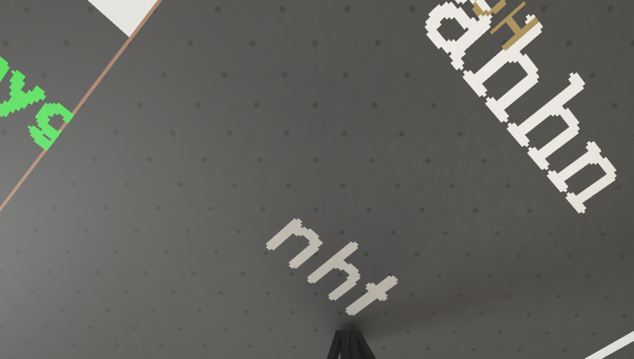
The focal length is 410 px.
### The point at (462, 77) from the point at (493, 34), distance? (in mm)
Estimated: 9 millimetres.

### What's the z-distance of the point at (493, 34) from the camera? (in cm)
7.5 centimetres or so.

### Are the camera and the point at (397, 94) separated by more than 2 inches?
yes

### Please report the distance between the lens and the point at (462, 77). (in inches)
3.1 inches or so.

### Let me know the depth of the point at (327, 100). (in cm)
The camera is 8.1 centimetres from the point at (327, 100).

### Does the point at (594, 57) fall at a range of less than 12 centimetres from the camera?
yes

